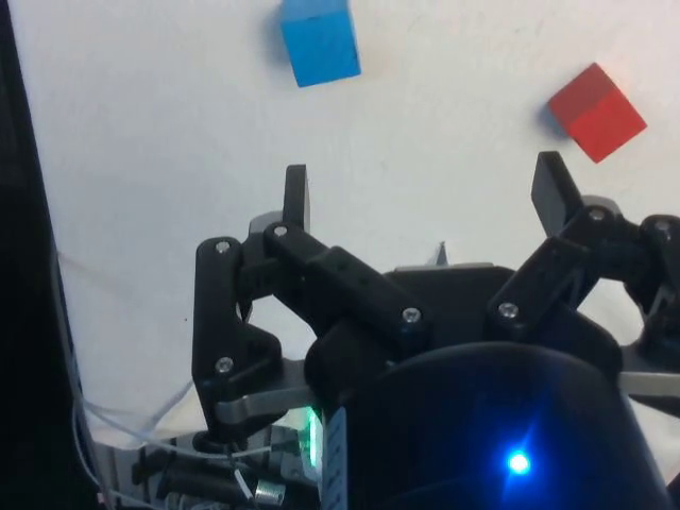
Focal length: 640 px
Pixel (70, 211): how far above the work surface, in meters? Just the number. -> 0.000
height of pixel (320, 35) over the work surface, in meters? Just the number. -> 0.054
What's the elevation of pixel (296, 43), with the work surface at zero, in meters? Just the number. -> 0.053
